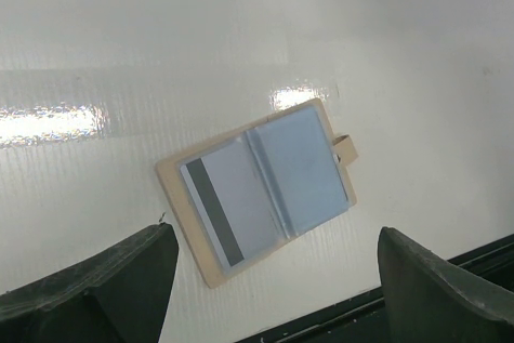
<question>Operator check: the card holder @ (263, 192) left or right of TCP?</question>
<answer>left</answer>
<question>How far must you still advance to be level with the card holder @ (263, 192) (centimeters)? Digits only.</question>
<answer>12.8</answer>
